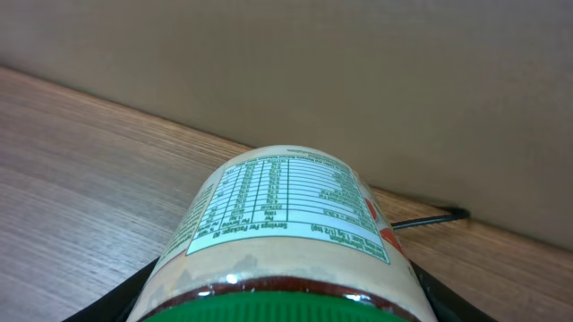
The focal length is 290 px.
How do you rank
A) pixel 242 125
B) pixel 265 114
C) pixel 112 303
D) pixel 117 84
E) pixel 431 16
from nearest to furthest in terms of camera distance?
pixel 112 303 → pixel 431 16 → pixel 265 114 → pixel 242 125 → pixel 117 84

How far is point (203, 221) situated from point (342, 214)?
0.119 ft

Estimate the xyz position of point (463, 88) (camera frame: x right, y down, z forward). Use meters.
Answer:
(0.093, -0.037, 0.149)

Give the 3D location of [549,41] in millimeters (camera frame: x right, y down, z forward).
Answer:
(109, -49, 118)

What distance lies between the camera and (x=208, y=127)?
0.917 feet

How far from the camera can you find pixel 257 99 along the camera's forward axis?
0.220 metres

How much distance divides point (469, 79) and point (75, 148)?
0.320 metres

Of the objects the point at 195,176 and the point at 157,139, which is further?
the point at 157,139

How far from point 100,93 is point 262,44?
22.3cm

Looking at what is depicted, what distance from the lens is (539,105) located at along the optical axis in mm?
141

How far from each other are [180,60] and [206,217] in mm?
176

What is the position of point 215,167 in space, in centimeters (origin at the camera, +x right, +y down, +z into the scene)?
(-6.2, 0.7, 26.4)

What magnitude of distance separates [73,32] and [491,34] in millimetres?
294

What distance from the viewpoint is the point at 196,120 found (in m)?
0.277

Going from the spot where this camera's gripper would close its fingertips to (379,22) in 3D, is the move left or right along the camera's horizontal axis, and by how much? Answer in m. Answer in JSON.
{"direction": "right", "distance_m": 0.046}

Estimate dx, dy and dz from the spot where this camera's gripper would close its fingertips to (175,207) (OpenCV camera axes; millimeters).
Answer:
(-90, 5, 148)

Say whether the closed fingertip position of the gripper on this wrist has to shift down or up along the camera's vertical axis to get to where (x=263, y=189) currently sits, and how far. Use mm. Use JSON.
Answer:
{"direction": "up", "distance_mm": 27}

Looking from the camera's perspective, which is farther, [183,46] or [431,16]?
[183,46]

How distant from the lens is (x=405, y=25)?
135 mm

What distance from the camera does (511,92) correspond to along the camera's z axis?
0.141 m

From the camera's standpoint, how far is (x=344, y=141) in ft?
0.729

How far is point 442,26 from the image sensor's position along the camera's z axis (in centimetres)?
12.9

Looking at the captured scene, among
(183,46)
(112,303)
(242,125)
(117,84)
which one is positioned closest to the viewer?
(112,303)

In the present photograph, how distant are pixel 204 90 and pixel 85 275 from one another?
0.544 ft

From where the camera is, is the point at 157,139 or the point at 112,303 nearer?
the point at 112,303

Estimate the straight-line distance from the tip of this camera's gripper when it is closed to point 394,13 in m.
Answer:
0.120

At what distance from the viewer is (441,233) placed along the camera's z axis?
0.233 metres
